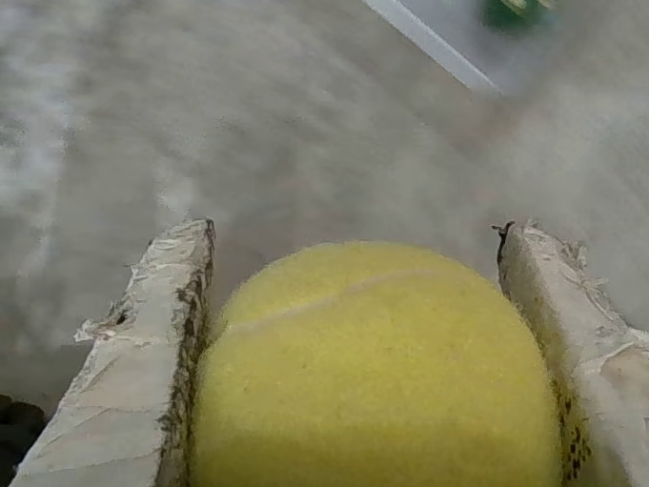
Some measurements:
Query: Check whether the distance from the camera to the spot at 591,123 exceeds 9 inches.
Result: yes
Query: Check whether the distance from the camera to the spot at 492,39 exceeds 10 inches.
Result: yes
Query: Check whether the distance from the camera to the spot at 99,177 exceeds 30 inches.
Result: no
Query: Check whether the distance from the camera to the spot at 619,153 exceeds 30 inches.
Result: no
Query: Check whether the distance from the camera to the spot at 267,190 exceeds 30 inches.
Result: no
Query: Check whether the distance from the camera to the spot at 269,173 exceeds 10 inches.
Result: yes
